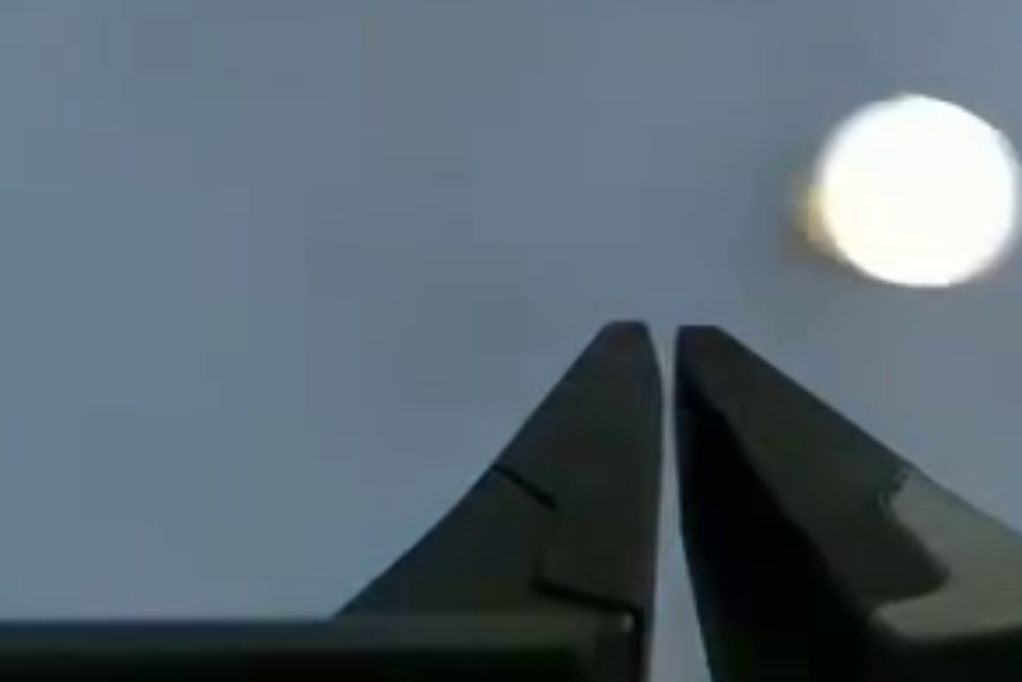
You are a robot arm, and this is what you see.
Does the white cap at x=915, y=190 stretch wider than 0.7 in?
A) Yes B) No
A
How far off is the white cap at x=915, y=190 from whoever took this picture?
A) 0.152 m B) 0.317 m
A
